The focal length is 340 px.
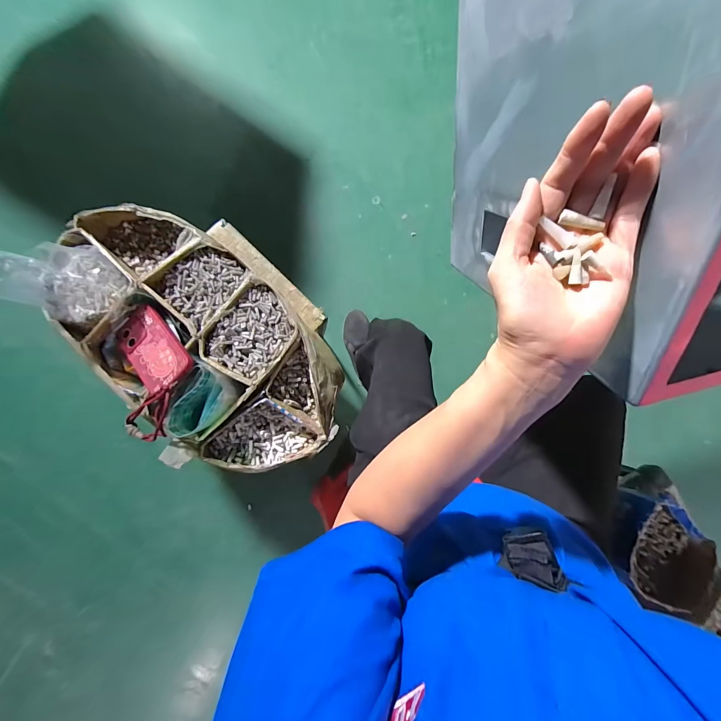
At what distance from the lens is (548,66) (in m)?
0.25

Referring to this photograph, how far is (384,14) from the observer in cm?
118.7

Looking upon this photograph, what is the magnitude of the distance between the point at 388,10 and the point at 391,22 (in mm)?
39

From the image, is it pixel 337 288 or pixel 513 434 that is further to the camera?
pixel 337 288

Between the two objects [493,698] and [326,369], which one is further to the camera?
[326,369]

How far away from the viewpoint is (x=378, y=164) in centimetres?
112.9

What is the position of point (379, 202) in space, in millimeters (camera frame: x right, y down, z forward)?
(63, -528, 1110)

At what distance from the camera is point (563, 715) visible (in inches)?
6.34

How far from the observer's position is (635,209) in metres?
0.20

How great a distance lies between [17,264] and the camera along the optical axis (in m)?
0.49

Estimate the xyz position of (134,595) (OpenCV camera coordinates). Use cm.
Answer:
(-67.9, 70.1, 102.7)

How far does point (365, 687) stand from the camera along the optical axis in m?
0.19

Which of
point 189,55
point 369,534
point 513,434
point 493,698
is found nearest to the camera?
point 493,698

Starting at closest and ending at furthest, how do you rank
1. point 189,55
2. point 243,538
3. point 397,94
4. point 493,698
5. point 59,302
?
point 493,698, point 59,302, point 243,538, point 397,94, point 189,55

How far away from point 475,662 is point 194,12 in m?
1.92

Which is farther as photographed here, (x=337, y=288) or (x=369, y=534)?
(x=337, y=288)

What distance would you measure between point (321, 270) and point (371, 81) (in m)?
0.77

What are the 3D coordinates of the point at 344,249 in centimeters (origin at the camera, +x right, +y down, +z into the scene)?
(-5.5, -36.1, 108.4)

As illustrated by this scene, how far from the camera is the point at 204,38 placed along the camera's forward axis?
4.238ft

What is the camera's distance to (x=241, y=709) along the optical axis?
206 millimetres

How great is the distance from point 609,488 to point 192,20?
1.94m

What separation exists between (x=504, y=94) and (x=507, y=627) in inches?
16.27

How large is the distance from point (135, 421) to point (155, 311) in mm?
183
